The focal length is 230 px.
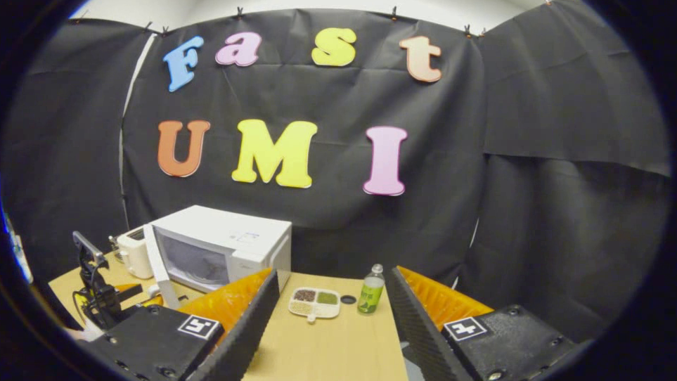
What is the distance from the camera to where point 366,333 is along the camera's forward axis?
510 mm

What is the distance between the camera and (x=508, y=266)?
635 mm

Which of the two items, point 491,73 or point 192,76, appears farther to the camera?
point 192,76

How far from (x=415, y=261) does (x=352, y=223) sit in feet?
1.179

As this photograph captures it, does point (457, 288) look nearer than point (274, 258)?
No

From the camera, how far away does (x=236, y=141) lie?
90.6 centimetres

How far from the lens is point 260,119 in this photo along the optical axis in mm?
899

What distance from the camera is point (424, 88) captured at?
0.826m

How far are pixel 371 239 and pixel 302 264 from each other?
33.7cm

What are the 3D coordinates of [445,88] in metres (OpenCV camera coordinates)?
(0.466, -0.493, 0.799)

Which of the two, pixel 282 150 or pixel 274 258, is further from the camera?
pixel 282 150

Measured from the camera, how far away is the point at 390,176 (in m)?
0.891

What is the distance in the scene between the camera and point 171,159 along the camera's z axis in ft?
3.018

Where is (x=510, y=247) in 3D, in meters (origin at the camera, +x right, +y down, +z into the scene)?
(0.661, 0.254, 0.653)

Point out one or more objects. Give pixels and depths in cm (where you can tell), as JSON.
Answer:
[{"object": "wooden table", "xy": [327, 362]}, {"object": "microwave", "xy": [228, 246], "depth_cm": 52.2}]

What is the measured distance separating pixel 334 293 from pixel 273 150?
2.256 ft

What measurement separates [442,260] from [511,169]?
0.552 meters

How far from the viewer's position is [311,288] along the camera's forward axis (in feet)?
2.346
